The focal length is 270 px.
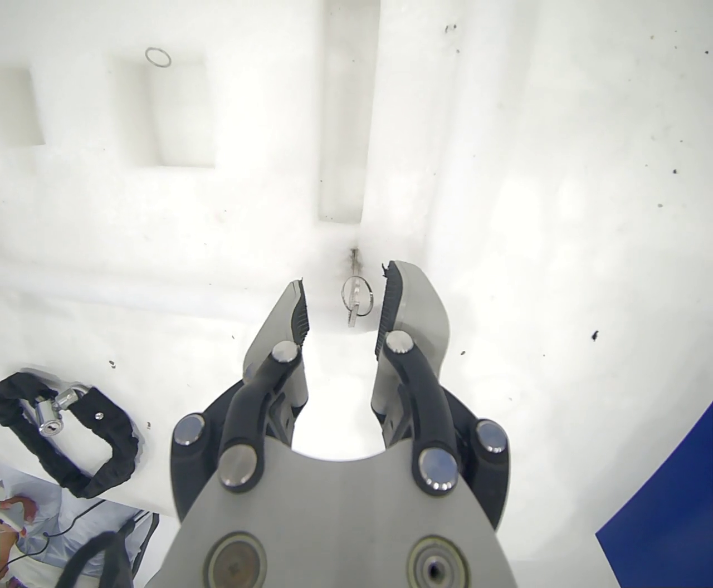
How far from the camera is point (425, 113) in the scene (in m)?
0.14

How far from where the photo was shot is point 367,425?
0.24 metres

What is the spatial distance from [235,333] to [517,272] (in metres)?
0.20

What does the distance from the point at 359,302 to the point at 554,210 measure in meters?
0.13

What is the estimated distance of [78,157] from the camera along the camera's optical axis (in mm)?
160

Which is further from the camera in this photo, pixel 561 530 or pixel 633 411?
pixel 561 530

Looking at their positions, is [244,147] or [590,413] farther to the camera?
[590,413]

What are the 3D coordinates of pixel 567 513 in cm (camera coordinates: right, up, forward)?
(24.2, -24.8, 26.5)

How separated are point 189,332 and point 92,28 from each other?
0.20m

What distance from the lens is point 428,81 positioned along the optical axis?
0.13 m

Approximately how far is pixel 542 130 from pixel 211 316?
0.24 metres

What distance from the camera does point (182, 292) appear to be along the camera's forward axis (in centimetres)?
19.6

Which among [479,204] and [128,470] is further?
[128,470]

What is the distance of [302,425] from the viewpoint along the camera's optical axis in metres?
0.24

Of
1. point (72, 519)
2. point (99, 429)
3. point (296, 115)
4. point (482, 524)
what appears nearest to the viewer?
point (482, 524)

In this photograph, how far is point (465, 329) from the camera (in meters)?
0.18

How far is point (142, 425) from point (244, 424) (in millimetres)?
306

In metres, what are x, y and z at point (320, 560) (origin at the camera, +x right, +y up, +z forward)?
(-0.005, -0.048, 0.045)

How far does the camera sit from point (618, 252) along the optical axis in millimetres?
152

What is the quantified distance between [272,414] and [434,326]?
0.196 feet

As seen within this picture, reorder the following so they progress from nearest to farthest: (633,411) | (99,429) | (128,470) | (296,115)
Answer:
(296,115) < (633,411) < (99,429) < (128,470)

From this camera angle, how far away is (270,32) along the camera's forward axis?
12.5 cm

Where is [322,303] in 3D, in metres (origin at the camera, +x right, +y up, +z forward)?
(-0.019, -0.011, 0.189)
